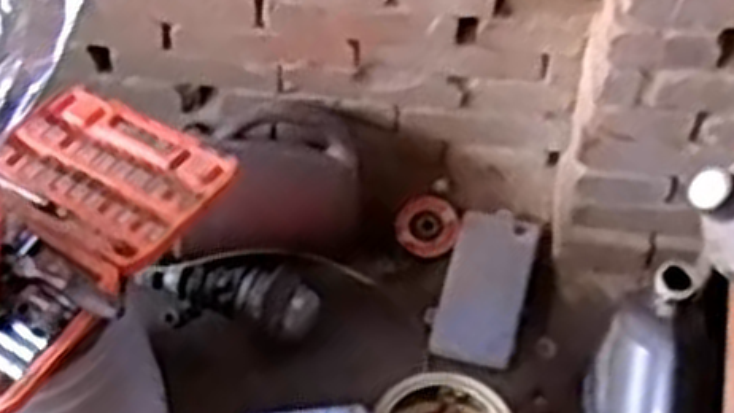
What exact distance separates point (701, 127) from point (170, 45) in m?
0.622

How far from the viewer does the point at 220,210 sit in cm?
152.6

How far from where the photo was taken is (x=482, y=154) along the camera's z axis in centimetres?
161.0

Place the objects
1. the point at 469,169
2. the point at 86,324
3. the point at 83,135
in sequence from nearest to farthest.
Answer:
1. the point at 86,324
2. the point at 83,135
3. the point at 469,169

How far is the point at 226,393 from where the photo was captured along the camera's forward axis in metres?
1.481

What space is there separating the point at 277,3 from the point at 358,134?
23.0 centimetres

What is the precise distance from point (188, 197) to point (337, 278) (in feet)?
1.088

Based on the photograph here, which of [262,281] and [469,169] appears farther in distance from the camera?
[469,169]

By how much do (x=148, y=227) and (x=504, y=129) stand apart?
1.752ft

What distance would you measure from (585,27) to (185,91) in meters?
0.497

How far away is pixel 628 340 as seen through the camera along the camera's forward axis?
129.7cm

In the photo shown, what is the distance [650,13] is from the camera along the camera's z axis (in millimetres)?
1222

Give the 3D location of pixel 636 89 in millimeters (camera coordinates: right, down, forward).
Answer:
(278, -121, 1326)

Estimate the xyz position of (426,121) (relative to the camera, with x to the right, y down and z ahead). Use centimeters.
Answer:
(7.4, -10.6, 157.4)

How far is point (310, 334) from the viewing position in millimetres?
1481

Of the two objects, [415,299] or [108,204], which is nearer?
[108,204]

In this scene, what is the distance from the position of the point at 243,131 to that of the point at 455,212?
29.1 cm

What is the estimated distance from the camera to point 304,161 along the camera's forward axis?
152.9 cm

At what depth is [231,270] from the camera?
4.910 feet

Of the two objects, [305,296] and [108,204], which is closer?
[108,204]

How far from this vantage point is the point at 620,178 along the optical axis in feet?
4.802

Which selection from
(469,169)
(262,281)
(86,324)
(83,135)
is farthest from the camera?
(469,169)

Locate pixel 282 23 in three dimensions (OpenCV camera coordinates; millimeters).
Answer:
(-100, -215, 1462)
